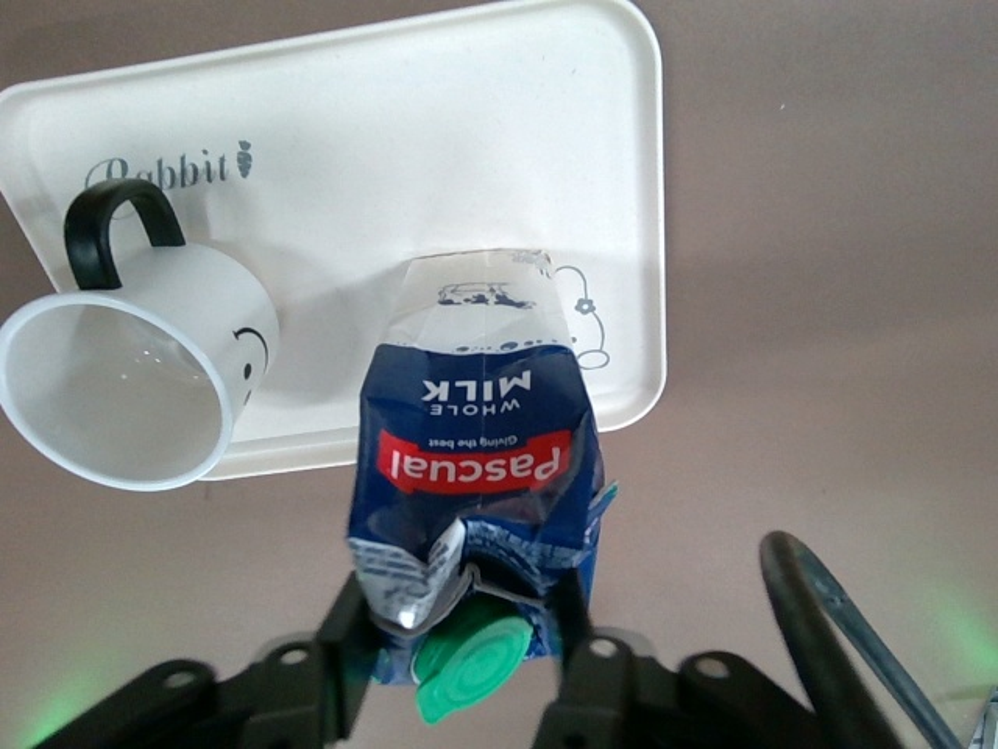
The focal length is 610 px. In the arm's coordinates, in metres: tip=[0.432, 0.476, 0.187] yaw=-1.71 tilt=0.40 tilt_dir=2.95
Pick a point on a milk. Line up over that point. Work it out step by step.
Milk: pixel (476, 500)
Where the gripper would land: (463, 596)
Gap right in the picture ≈ 0.005 m
Gap up in the picture ≈ 0.043 m
Picture right, in the arm's axes = (cos(yaw), sin(yaw)) = (cos(-1.71), sin(-1.71)) = (-0.139, -0.990)
Picture up, in the arm's axes = (-sin(yaw), cos(yaw)) = (0.990, -0.139)
Move = gap right × picture right + gap up × picture up = 0.005 × (-0.139, -0.990) + 0.043 × (0.990, -0.139) = (0.042, -0.011) m
New position = tip + move = (0.432, 0.476) + (0.042, -0.011) = (0.474, 0.465) m
Length of the move = √(0.042² + (-0.011)²) = 0.043 m
Lined up before moving (within 0.02 m)? 0.043 ≥ 0.02, so no
